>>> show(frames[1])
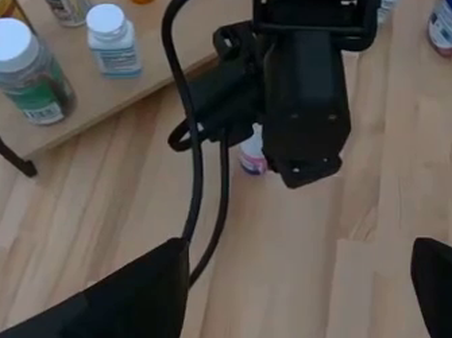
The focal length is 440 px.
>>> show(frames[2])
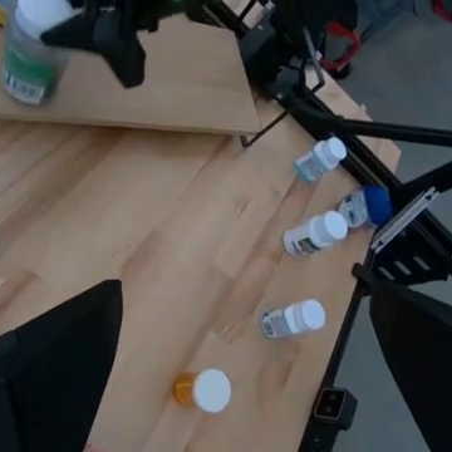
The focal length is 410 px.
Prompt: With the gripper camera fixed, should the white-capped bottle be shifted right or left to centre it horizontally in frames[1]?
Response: right

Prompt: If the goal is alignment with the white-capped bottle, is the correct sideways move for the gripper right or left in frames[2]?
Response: right

